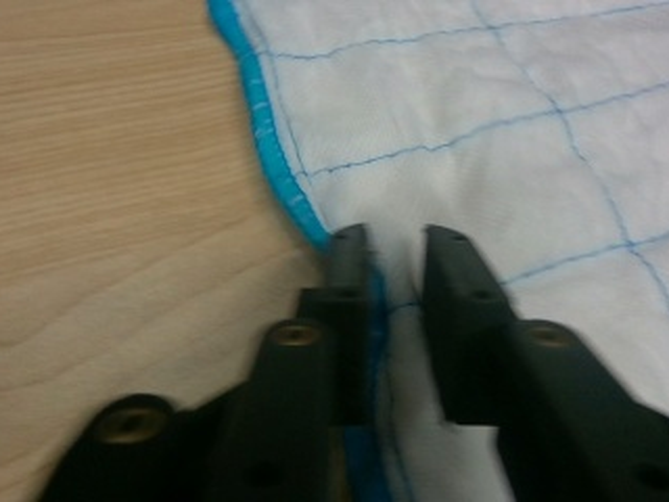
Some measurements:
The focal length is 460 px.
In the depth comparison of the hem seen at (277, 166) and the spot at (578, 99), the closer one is the hem seen at (277, 166).
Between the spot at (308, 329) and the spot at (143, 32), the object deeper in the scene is the spot at (143, 32).
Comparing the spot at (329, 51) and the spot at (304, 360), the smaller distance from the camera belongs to the spot at (304, 360).
